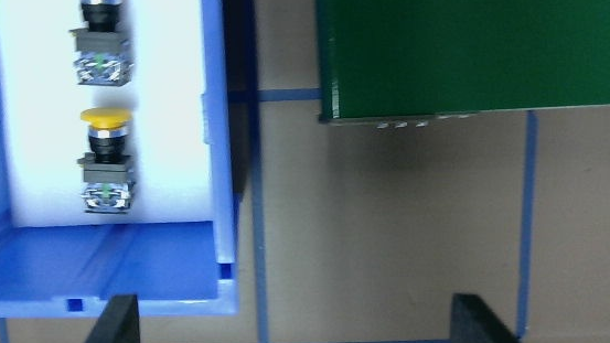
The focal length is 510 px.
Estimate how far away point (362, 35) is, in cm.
36.1
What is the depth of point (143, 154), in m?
0.410
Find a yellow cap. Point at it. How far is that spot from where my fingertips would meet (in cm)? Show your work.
Where the fingertips would meet: pixel (299, 303), depth ≈ 16.0 cm
Yellow cap: pixel (100, 117), depth ≈ 37.8 cm
Forward = object depth − fingertip depth = 37.8 − 16.0 = 21.8 cm
Right of the fingertips ≈ -13.0 cm
Down from the fingertips ≈ -5.9 cm
Distance = √(forward² + right² + down²) = √(21.8² + (-13.0)² + (-5.9)²) = 26.1 cm
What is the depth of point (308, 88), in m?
0.435
